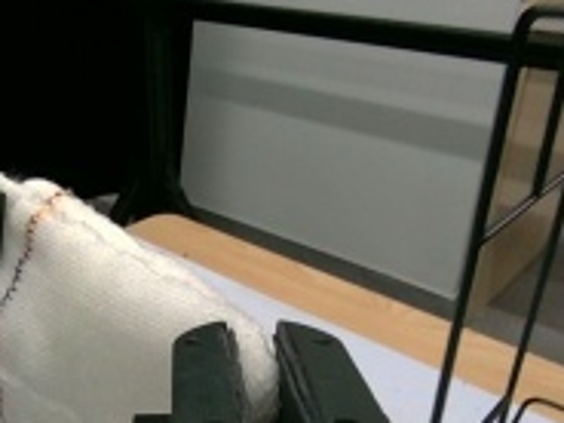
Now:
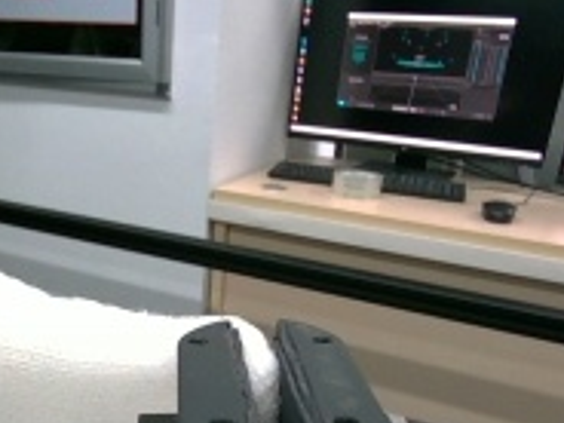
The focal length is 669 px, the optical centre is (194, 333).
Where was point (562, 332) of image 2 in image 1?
out of view
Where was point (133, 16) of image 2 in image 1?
out of view
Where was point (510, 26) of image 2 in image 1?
out of view
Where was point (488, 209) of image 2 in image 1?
out of view
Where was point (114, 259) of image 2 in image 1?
[392, 80]
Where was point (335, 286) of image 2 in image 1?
out of view
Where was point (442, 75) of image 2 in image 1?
out of view
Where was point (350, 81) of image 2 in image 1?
out of view
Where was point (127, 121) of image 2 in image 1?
out of view
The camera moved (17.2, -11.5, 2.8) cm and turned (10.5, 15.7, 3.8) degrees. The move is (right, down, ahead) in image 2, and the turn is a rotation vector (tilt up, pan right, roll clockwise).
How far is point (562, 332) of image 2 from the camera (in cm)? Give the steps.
Same point in image 1: out of view, so can't triangulate
Depth by eye: about 87.3 cm
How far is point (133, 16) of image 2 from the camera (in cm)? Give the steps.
Same point in image 1: out of view, so can't triangulate
Depth by eye: about 133.1 cm
